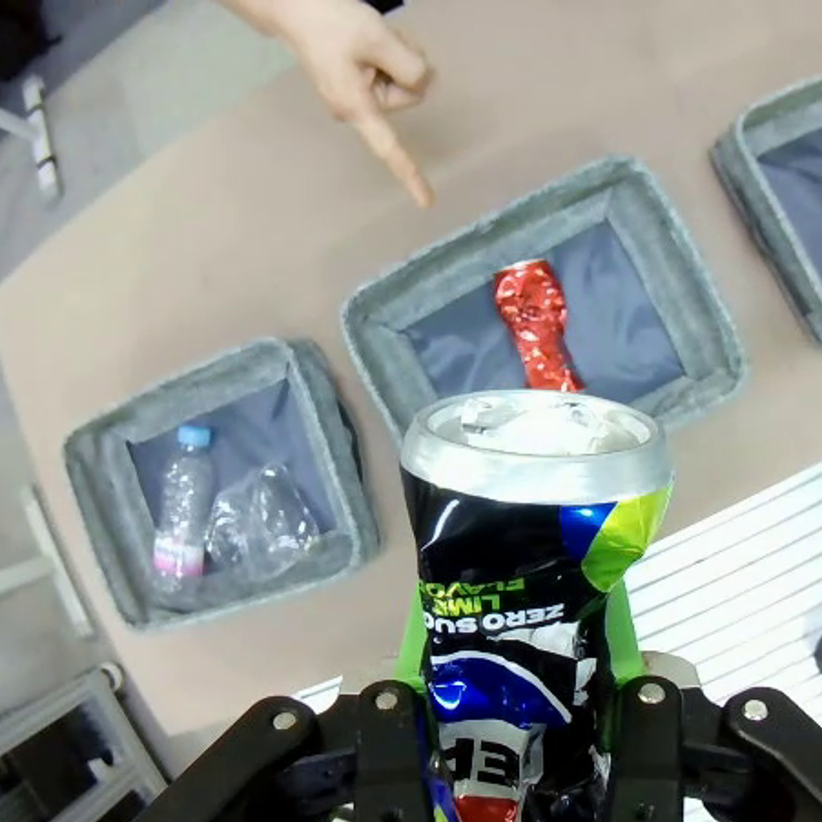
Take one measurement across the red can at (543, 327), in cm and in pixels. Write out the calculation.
Physical size ≈ 4.6 cm
Edge pixels: (515, 337), (565, 321)
Apparent size = √((565 − 515)² + (337 − 321)²) = 52 px
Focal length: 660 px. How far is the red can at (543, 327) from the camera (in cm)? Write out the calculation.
Depth = focal length × physical size / apparent size = 660 × 4.6 / 52 = 58.4 cm
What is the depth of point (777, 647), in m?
0.74
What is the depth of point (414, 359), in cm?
60.1
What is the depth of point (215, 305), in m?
0.63
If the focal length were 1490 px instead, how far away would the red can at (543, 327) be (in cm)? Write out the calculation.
Depth = focal length × physical size / apparent size = 1490 × 4.6 / 52 = 131.8 cm
